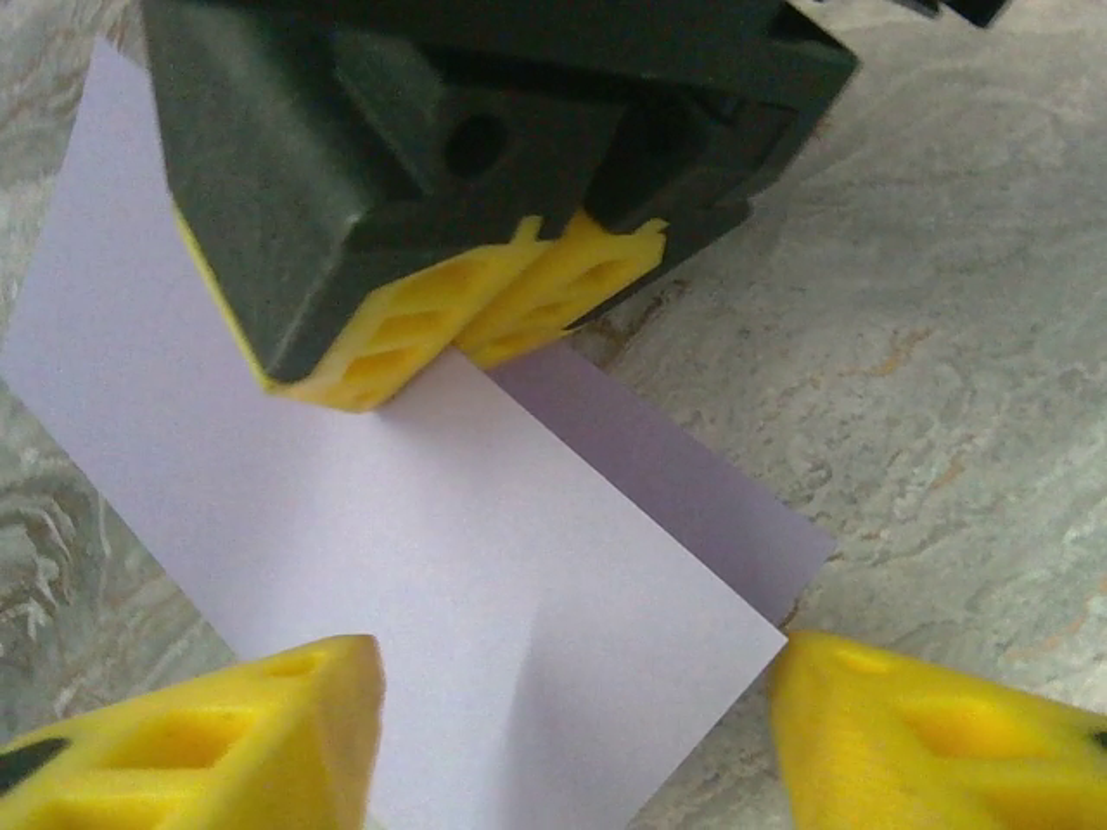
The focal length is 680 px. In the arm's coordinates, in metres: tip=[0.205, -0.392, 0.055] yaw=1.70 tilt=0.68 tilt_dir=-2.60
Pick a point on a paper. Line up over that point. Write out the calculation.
Paper: at (758, 545)
Where the gripper would land: (630, 635)
Offset right in the picture: about 0.023 m
Offset up in the picture: about 0.017 m
Picture right, in the arm's axes = (cos(yaw), sin(yaw)) = (cos(1.70), sin(1.70)) = (-0.129, 0.992)
Picture up, in the arm's axes = (-sin(yaw), cos(yaw)) = (-0.992, -0.129)
Move = offset right * picture right + offset up * picture up = 0.023 * (-0.129, 0.992) + 0.017 * (-0.992, -0.129) = (-0.020, 0.021) m
Goal = tip + move = (0.205, -0.392) + (-0.020, 0.021) = (0.185, -0.371) m
Length of the move = sqrt((-0.020)^2 + 0.021^2) = 0.029 m
Lined up before moving (within 0.02 m)? 0.029 >= 0.02, so no
